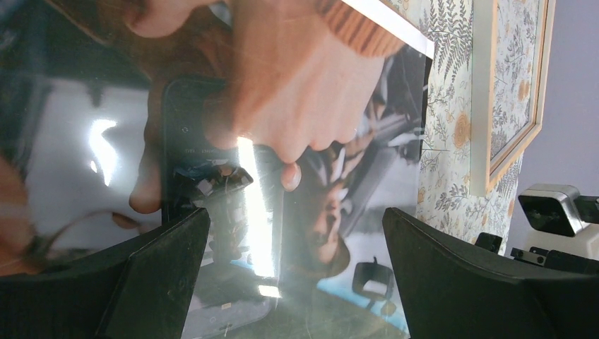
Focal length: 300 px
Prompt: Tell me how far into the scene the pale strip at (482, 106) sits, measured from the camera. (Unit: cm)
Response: 38.2 cm

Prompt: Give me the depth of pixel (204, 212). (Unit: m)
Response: 0.142 m

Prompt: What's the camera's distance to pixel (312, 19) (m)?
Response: 0.183 m

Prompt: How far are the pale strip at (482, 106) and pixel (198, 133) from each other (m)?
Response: 0.372 m

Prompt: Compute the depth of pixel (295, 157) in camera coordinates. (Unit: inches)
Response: 7.4 in

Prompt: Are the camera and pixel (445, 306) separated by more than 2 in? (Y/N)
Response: Y

